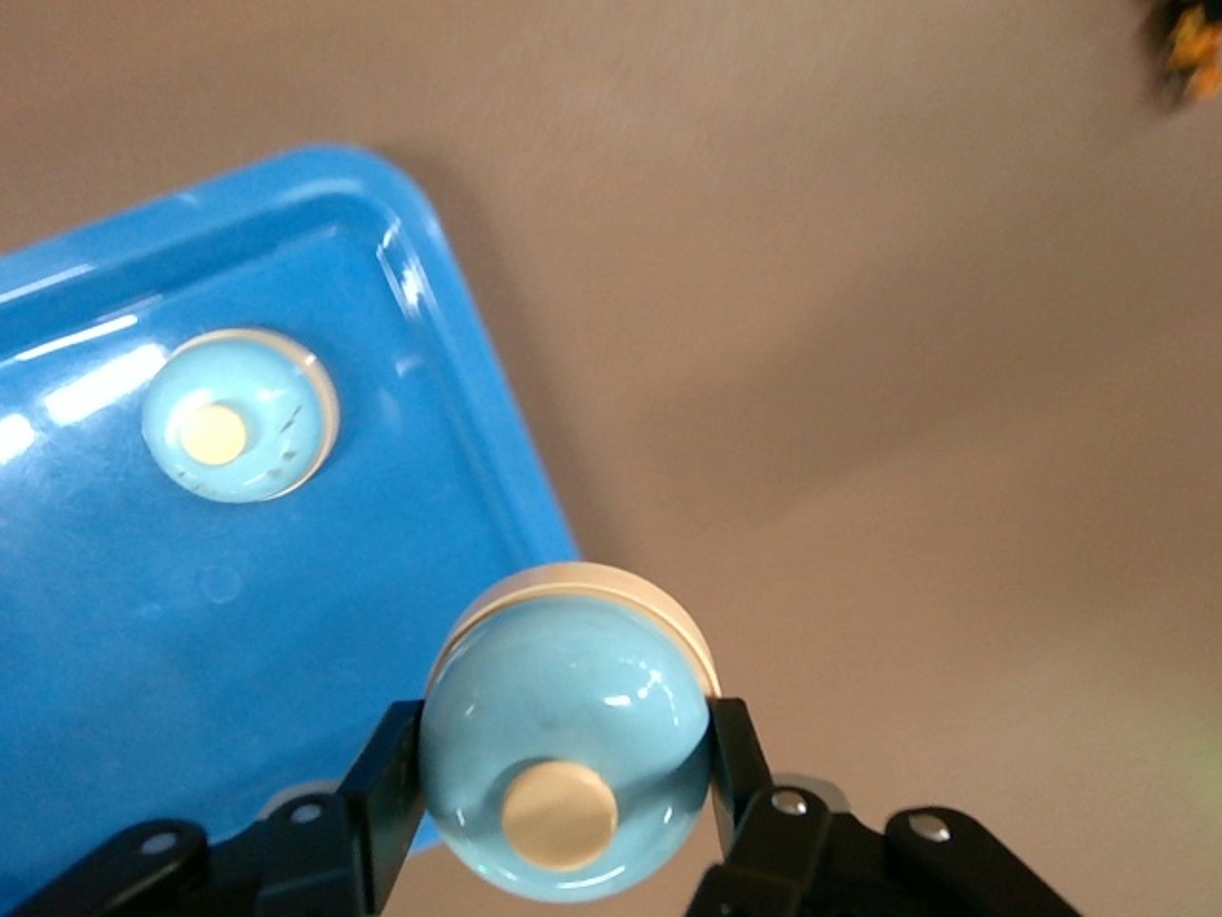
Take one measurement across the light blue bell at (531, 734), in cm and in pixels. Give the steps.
True size ~ 5.3 cm
Edges: (420, 738), (706, 728)
Size in the image = sqrt((706 - 420)**2 + (738 - 728)**2) = 286 px
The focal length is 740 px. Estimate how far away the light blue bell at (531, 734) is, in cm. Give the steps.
Depth = focal length * true size / size in the image = 740 * 5.3 / 286 = 13.7 cm
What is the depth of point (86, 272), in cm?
23.2
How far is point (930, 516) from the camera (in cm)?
34.2
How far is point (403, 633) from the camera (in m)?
0.309
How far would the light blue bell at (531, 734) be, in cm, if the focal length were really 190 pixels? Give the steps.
Depth = focal length * true size / size in the image = 190 * 5.3 / 286 = 3.5 cm
